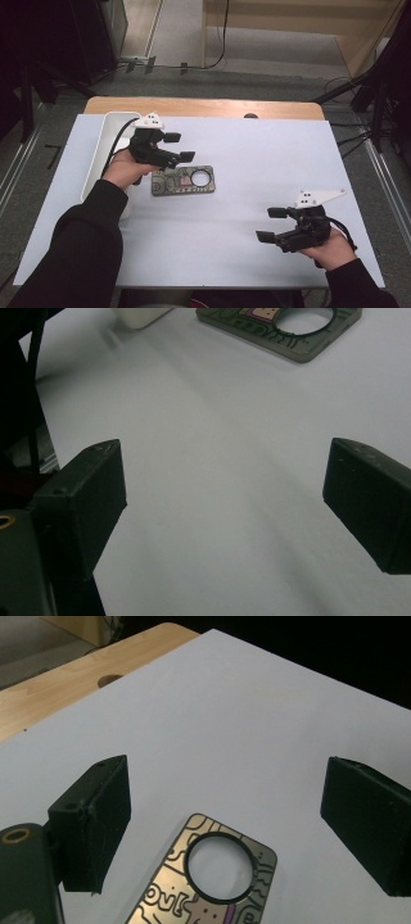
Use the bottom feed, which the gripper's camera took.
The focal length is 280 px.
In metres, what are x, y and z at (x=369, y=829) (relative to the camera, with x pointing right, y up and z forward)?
(0.047, -0.017, 0.081)

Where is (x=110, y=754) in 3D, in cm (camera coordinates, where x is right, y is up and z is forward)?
(-9.6, 1.6, 27.9)

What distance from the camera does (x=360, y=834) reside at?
0.276ft

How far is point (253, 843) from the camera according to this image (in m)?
0.229

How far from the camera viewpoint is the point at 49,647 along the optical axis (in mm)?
1604

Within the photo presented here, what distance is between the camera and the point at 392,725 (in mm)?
413

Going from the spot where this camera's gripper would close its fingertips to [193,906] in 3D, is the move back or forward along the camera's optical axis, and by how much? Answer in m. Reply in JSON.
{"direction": "forward", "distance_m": 0.074}

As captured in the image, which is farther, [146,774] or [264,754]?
[264,754]

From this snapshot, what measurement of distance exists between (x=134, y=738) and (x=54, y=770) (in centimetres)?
8.5

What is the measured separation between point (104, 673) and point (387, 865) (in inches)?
16.74

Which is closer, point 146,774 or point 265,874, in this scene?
point 265,874

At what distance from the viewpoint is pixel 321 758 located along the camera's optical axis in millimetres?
334

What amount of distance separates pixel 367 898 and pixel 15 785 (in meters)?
0.311

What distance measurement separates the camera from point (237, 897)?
0.196m

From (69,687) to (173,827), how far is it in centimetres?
26.4

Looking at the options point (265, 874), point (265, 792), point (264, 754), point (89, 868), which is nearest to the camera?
point (89, 868)

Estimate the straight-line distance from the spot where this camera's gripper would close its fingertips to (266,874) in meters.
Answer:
0.133

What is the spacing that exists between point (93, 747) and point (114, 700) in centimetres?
8.6

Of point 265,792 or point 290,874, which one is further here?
point 265,792

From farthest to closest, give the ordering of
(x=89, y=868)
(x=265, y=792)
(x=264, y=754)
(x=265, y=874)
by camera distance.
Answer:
(x=264, y=754) → (x=265, y=792) → (x=265, y=874) → (x=89, y=868)

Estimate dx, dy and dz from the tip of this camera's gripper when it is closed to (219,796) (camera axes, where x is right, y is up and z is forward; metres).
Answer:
(0.006, -0.023, 0.157)

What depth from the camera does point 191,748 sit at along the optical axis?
1.002 feet

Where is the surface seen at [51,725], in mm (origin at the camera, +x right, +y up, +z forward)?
(-163, 47, 290)

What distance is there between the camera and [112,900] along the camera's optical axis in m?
0.191

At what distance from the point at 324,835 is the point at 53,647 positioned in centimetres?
186.1

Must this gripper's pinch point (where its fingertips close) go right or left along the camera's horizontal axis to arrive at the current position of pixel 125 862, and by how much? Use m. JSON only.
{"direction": "left", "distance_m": 0.068}

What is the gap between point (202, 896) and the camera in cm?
19.1
